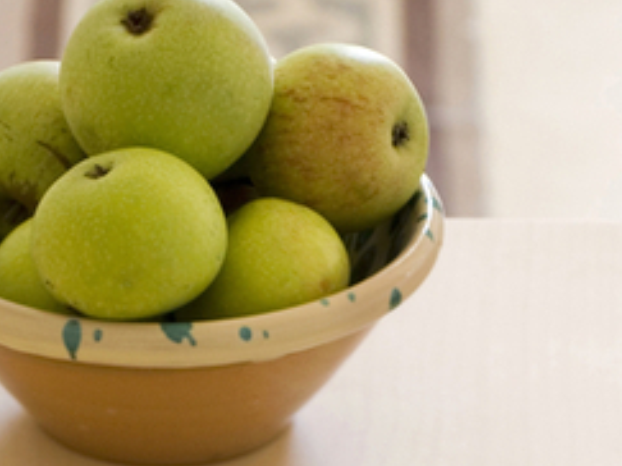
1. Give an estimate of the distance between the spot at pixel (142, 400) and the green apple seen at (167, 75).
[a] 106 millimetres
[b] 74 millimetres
a
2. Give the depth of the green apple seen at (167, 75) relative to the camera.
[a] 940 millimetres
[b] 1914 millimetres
a
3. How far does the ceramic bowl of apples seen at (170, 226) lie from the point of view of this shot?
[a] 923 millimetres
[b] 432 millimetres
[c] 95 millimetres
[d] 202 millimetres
a
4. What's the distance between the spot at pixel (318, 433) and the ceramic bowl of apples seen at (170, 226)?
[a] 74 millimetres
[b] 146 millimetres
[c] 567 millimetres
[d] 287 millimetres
b
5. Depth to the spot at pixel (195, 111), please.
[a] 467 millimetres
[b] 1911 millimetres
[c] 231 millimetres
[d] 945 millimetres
d
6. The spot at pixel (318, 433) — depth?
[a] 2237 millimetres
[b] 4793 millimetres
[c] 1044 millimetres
c
